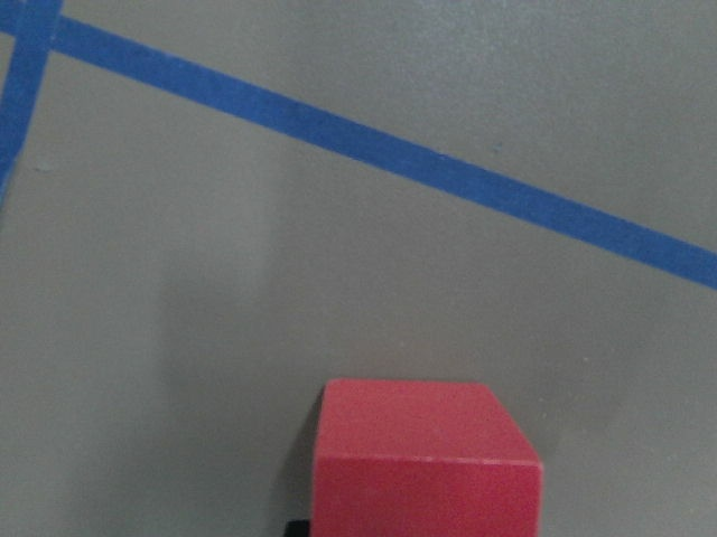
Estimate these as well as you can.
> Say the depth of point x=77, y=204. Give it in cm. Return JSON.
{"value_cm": 15.2}
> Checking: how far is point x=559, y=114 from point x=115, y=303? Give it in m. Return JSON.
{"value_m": 0.143}
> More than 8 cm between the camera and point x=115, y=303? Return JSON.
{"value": true}
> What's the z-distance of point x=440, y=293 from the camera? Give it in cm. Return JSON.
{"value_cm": 15.6}
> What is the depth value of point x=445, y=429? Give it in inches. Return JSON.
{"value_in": 4.9}
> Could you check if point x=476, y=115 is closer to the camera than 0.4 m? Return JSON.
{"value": true}
